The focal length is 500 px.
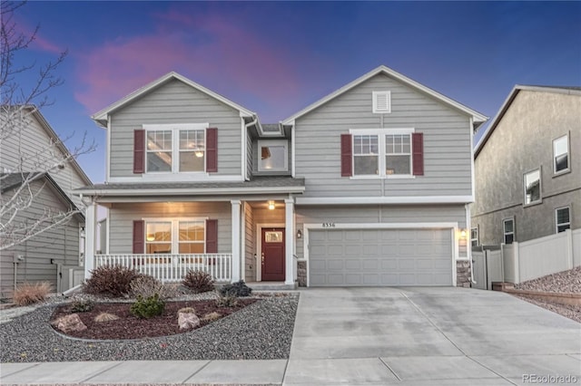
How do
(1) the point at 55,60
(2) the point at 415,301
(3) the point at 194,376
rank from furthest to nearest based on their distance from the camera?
(2) the point at 415,301
(1) the point at 55,60
(3) the point at 194,376

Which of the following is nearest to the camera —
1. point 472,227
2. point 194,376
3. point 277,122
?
point 194,376

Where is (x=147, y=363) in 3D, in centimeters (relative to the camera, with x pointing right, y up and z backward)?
(-217, -260, -757)

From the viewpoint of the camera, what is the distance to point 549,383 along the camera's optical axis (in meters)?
6.27

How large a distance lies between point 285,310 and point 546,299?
6.69m

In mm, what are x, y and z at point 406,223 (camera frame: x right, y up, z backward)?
(3677, -966, -15820)

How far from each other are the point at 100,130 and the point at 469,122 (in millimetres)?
12299

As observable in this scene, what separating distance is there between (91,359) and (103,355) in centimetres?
20

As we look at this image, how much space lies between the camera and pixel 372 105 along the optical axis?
1602cm

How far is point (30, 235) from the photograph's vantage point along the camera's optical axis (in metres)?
8.58

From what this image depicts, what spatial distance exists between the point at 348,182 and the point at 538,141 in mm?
7939

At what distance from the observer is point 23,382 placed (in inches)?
260

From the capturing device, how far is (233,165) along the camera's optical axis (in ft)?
51.2

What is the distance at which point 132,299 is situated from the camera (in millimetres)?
12555

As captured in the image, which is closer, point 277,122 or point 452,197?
point 452,197

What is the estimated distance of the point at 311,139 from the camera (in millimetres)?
16062

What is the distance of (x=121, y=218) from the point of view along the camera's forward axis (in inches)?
629

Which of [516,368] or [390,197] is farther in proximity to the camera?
[390,197]

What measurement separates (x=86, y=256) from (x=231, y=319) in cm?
646

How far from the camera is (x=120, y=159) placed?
15.8 metres

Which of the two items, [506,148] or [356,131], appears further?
[506,148]

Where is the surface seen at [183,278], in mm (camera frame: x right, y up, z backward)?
(-3047, -2451, -14227)

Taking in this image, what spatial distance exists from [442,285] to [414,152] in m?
4.28
